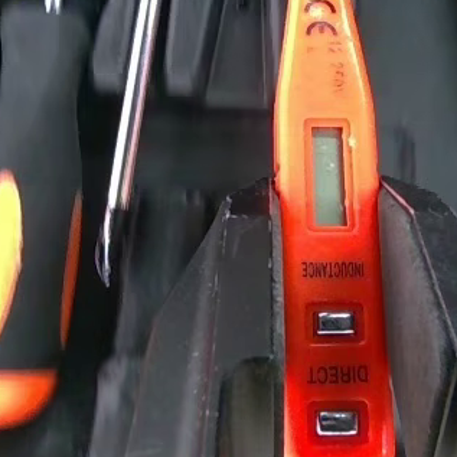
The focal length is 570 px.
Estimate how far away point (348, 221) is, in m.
0.088
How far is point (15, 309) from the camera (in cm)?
10.1
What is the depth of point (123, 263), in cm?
11.1
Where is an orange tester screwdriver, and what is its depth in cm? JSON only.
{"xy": [329, 195], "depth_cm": 8.9}
